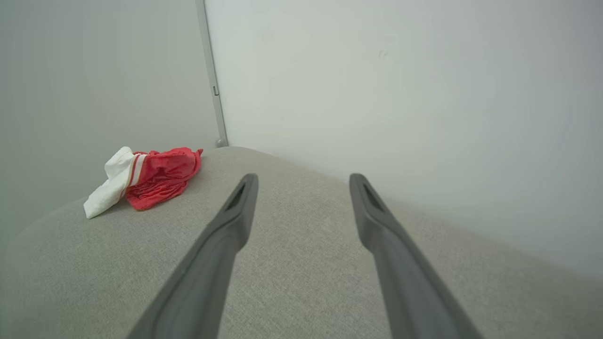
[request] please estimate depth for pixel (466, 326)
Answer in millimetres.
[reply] 49
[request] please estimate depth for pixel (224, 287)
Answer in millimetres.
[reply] 69
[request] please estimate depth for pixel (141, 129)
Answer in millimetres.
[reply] 754
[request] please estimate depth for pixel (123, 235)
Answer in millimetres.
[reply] 343
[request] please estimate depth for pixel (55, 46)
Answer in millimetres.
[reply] 542
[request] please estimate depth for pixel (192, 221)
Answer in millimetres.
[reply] 363
